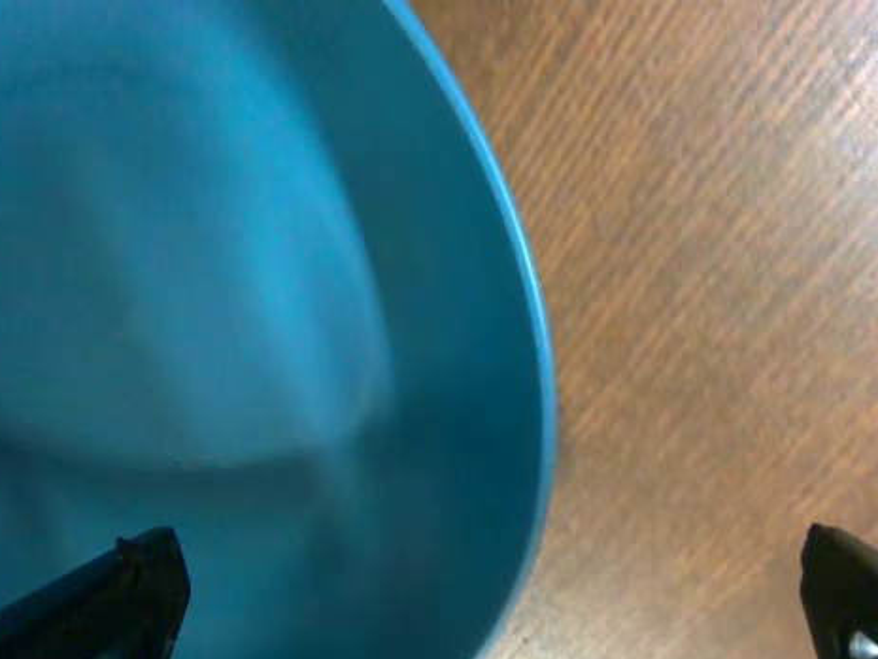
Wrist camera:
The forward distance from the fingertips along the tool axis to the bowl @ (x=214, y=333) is 62 millimetres.
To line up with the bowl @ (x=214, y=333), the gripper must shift left.
